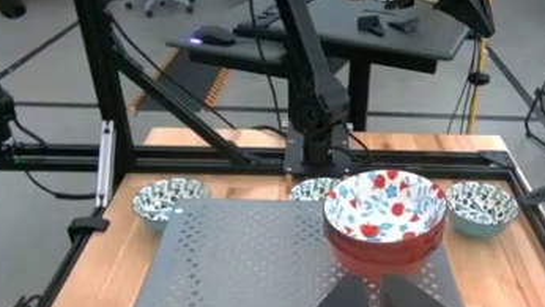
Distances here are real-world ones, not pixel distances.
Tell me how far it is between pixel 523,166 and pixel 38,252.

Roughly 233.5 centimetres in a straight line.

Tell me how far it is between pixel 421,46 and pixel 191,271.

Roughly 85.5 centimetres in a straight line.

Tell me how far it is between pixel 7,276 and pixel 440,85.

Roughly 283.8 centimetres in a straight line.

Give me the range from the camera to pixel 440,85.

Roughly 354.6 centimetres.

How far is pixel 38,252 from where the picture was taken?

Maybe 208.4 centimetres.

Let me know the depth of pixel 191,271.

It's roughly 52.9 centimetres from the lens.

